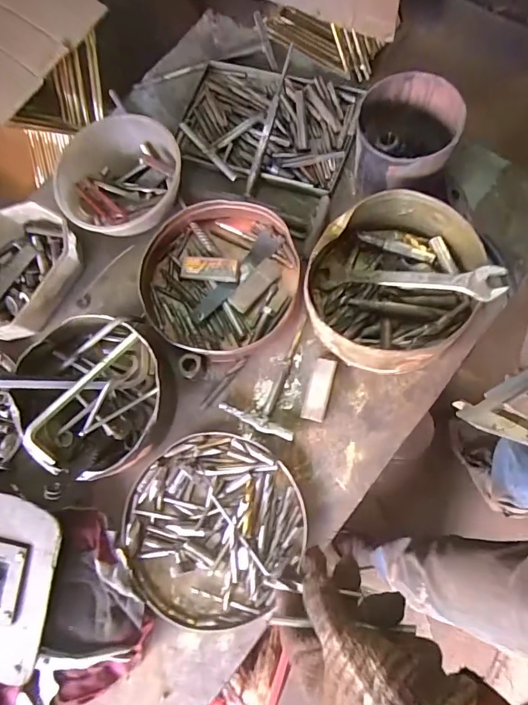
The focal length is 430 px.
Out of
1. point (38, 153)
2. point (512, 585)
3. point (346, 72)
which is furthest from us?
point (346, 72)

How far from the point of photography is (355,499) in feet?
1.62

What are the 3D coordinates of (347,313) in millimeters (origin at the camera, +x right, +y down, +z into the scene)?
(100, -46, 519)

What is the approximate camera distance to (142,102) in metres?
0.65

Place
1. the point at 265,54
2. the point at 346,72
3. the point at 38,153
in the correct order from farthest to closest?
the point at 346,72 > the point at 38,153 > the point at 265,54

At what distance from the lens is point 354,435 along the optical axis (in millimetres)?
510

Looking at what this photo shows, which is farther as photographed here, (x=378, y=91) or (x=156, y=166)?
(x=156, y=166)

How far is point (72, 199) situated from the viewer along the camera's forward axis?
55.9cm

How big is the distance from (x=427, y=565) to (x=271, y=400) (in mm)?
352

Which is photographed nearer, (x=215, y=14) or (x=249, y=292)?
(x=249, y=292)

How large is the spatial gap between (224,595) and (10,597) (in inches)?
9.06

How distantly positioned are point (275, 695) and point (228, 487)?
1.678 ft

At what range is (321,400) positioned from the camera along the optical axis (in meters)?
0.51

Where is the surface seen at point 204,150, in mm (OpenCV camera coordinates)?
(-83, -281, 602)

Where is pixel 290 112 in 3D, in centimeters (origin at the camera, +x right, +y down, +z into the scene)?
(3.7, -33.3, 60.1)

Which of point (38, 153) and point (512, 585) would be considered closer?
point (512, 585)

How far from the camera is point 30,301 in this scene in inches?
20.88

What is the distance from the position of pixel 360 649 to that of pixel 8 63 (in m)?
1.30

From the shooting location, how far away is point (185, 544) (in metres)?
0.49

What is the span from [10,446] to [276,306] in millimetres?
370

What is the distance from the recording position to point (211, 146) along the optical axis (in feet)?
1.97

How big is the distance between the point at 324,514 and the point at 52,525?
0.30 m

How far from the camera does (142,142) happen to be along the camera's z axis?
1.911ft
